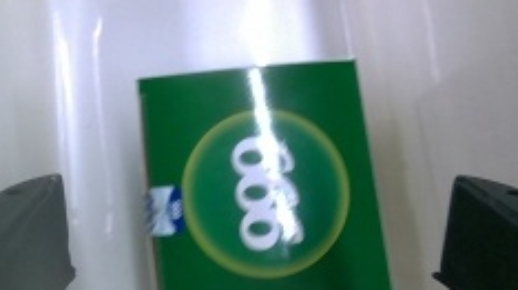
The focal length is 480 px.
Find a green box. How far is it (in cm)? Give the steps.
Position in the image: (264, 218)
Opposite edges: (149, 209), (373, 182)
Size in pixels = √((373 - 149)² + (209 - 182)²) = 226 px
Real size ≈ 7.2 cm
Depth = focal length · real size / size in pixels = 480 · 7.2 / 226 = 15.3 cm
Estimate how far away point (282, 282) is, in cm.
14.9
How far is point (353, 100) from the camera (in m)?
0.16
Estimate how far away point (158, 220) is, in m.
0.15
